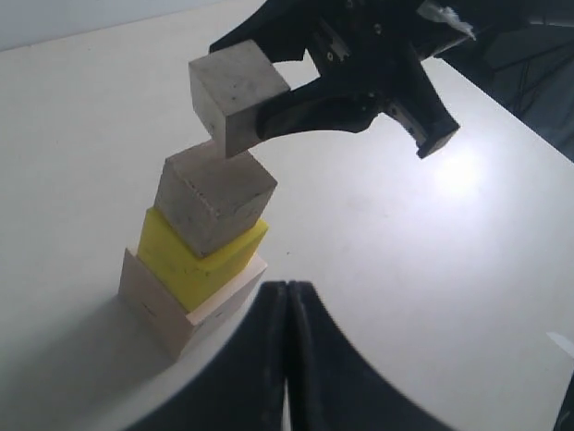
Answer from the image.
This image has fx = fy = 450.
Let me know whether the surface at column 10, row 116 is farther from the camera than 0.37 m. (Y/N)

Y

Compute the depth of the surface at column 469, row 387 in camera coordinates.

0.469 m

Check if the surface at column 400, row 351 is closer to camera than the surface at column 480, row 269. (Y/N)

Y

Please report the distance between the lens and the surface at column 426, row 372.

0.462 m

